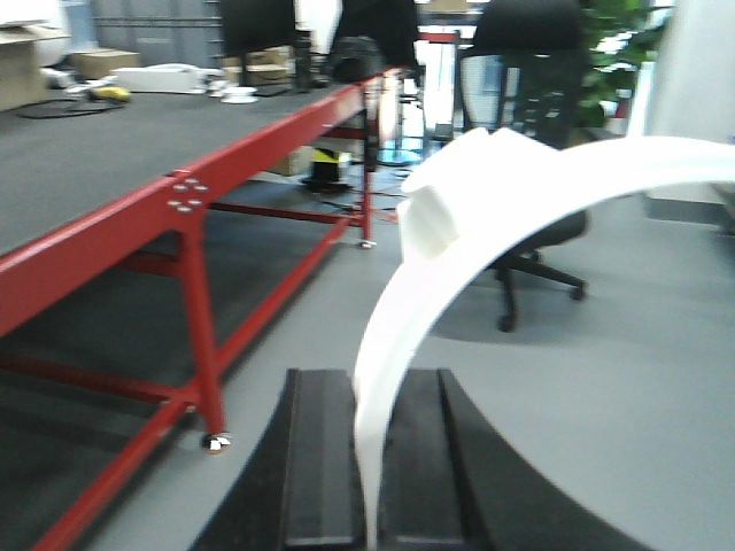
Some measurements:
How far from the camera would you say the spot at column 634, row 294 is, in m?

around 2.197m

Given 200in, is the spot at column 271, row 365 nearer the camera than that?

yes

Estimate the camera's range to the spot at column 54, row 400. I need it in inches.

around 67.1in

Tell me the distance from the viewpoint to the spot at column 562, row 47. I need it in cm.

around 209.2cm

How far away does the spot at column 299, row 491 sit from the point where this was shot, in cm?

around 8.0cm

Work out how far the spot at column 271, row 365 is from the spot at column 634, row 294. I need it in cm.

around 139.2cm

